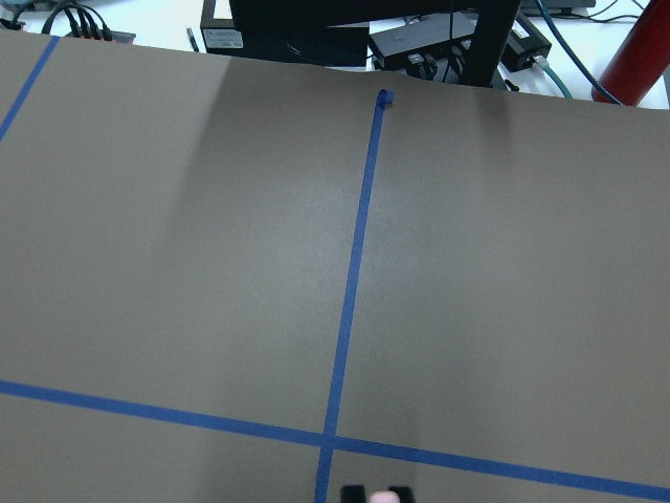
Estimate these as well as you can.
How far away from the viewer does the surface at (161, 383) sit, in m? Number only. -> 0.408
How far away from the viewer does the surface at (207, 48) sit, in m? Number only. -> 0.668
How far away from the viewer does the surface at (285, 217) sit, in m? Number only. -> 0.478
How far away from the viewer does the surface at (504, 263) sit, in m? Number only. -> 0.457
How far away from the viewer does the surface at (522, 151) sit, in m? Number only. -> 0.513
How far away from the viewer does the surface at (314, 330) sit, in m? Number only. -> 0.428
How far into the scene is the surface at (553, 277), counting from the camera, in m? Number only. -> 0.451
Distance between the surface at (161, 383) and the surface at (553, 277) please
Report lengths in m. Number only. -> 0.362
